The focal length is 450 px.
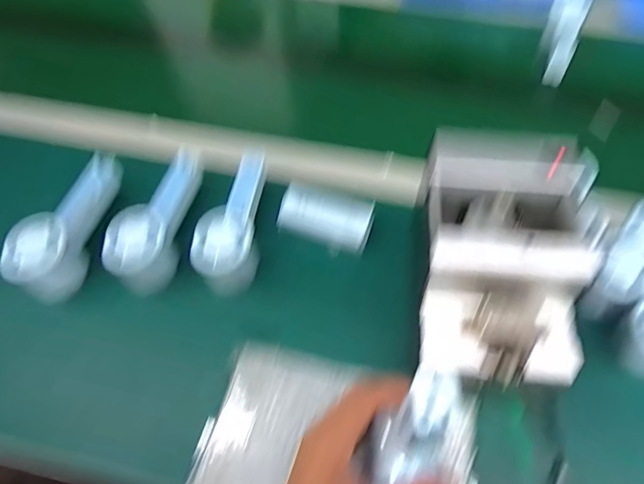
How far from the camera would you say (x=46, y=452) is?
0.55 metres

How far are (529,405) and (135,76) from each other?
1.46m

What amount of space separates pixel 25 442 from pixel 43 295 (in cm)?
16.7

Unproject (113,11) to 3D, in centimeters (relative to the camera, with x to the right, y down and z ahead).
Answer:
(-56.3, -62.6, 123.7)

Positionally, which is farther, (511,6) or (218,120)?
(218,120)

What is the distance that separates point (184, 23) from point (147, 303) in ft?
3.91

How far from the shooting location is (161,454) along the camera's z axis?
0.63m

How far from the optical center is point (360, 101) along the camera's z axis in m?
1.06

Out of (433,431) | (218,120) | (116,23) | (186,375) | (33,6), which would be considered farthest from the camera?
(218,120)

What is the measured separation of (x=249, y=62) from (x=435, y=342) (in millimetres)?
1624

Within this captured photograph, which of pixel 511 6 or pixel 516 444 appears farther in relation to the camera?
pixel 511 6

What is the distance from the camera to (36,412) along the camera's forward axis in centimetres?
53.0

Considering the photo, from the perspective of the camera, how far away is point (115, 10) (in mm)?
1244

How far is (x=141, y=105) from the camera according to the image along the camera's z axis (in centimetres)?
154.5

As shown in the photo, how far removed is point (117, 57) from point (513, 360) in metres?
1.39

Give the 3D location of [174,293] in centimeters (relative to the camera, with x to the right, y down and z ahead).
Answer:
(-18.3, 6.3, 59.3)

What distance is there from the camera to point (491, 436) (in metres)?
0.40

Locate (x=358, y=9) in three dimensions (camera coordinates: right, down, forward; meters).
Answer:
(0.077, -0.485, 0.908)

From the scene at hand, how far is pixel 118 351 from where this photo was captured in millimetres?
571

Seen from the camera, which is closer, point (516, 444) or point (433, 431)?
point (433, 431)

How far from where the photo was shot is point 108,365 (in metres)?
0.57

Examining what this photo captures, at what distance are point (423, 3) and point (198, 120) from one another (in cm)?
123.5

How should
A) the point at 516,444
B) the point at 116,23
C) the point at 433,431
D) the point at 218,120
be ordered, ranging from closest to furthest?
the point at 433,431
the point at 516,444
the point at 116,23
the point at 218,120
